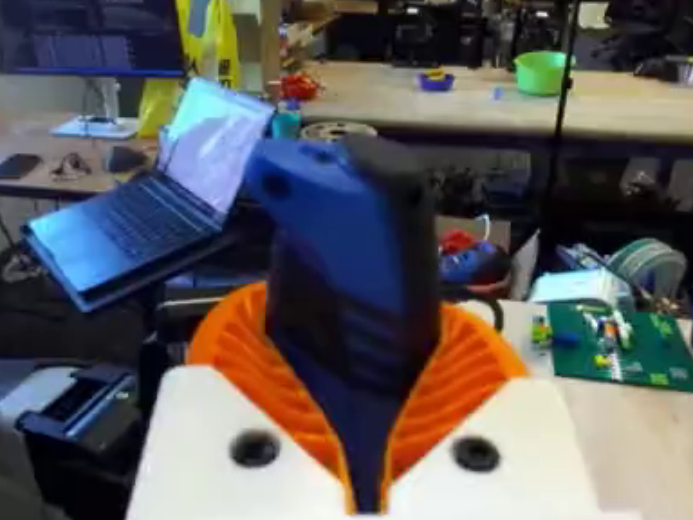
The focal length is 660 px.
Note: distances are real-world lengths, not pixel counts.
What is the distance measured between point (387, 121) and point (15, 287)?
1.655 meters

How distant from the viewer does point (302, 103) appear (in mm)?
2316

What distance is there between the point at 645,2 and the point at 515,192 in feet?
15.708

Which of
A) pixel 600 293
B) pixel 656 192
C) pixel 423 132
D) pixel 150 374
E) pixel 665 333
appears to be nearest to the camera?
pixel 150 374

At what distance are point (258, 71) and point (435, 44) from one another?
0.945 m

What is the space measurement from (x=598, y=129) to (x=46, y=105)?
7.415ft

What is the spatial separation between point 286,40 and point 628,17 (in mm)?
5176

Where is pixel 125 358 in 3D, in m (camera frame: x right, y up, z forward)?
(-0.756, -0.337, 2.255)

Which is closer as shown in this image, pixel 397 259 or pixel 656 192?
pixel 397 259

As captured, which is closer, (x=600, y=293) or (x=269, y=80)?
(x=600, y=293)

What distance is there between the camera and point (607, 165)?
265.9 centimetres

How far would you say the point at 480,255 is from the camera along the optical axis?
1.122 metres

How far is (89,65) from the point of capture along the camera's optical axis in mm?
1870

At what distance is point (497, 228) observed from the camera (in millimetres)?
1244

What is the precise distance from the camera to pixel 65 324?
2.438 metres

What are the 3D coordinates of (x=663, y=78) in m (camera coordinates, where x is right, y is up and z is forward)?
(1.310, 0.751, 2.739)

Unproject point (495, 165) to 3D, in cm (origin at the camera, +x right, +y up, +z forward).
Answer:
(72.0, 45.9, 319.9)

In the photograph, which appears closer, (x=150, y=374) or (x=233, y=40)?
(x=150, y=374)

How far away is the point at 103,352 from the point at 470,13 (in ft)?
12.810

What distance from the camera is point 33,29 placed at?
186.3 cm

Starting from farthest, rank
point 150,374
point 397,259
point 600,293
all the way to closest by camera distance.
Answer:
point 600,293 → point 150,374 → point 397,259

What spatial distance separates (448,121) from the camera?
2.118 metres

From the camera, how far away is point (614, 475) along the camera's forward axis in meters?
0.618
